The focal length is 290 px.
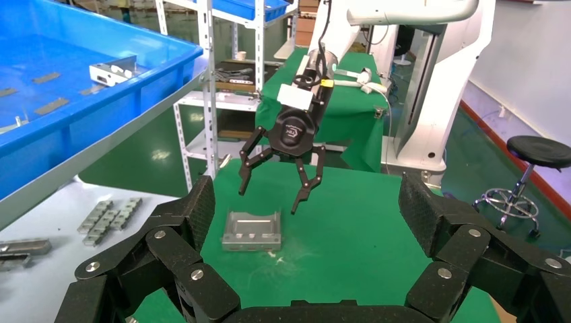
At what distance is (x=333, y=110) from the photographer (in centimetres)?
107.2

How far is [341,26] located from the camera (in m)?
0.495

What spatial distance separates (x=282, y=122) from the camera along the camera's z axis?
430 mm
